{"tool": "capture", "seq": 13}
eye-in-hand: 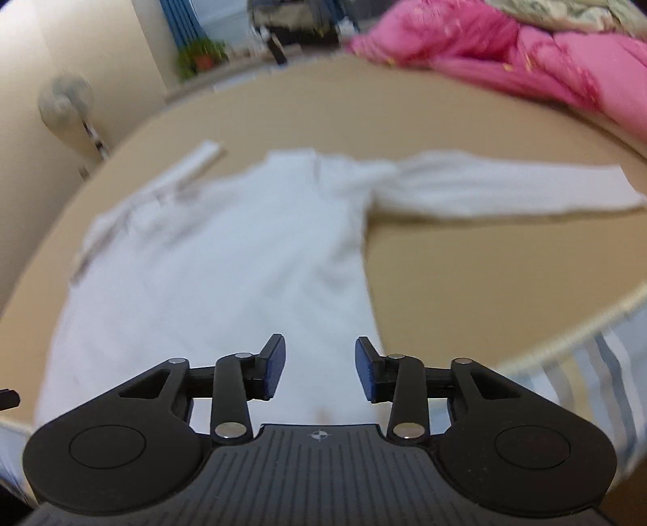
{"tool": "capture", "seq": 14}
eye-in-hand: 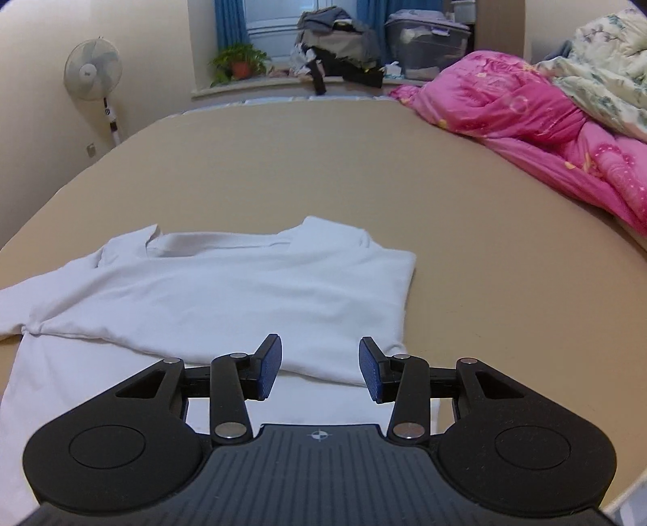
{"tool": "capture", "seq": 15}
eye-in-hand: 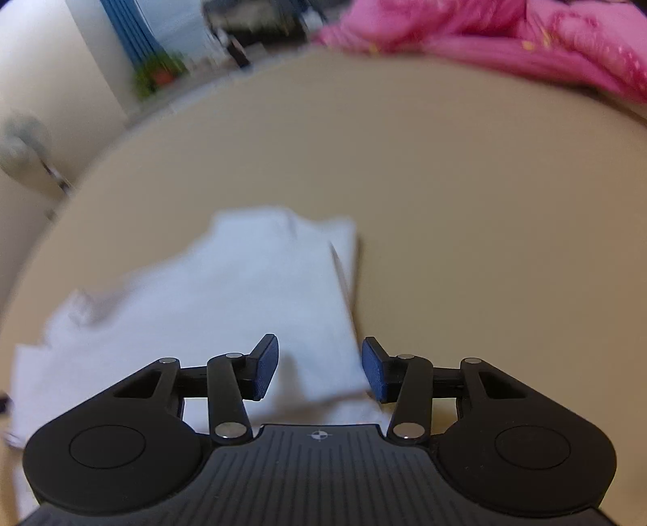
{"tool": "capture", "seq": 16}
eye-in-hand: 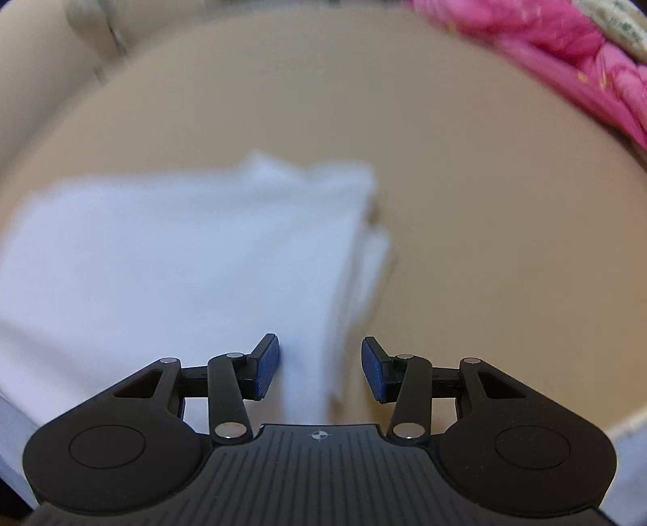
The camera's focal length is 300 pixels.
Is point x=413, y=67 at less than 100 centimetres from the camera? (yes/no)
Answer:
Yes
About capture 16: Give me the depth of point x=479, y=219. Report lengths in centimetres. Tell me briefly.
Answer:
27 centimetres.
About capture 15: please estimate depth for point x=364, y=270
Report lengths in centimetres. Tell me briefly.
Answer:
Depth: 25 centimetres.
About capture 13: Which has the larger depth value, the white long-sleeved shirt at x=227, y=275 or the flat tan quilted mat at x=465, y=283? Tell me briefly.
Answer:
It would be the white long-sleeved shirt.
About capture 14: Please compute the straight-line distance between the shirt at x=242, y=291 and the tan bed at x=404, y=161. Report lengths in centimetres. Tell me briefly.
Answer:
I'd say 52 centimetres.
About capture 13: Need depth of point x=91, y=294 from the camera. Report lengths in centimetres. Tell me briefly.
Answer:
About 35 centimetres.
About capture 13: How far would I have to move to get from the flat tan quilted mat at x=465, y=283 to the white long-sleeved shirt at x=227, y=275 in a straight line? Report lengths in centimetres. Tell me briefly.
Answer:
I'd say 24 centimetres.
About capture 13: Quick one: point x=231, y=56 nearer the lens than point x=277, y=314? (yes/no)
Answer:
No
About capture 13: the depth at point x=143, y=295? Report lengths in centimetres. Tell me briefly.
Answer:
Depth: 32 centimetres.
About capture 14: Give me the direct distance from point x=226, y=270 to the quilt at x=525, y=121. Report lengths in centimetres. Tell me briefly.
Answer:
Estimated: 89 centimetres.
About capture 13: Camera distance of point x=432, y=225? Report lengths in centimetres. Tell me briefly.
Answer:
31 centimetres from the camera.
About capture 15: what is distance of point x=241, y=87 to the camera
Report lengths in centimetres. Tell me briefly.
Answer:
It's about 92 centimetres away.
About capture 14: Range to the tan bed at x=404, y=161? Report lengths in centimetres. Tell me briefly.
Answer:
About 65 centimetres.
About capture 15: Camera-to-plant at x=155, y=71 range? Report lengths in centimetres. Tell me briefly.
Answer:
I'd say 158 centimetres.
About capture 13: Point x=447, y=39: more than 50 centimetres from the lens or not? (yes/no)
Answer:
Yes
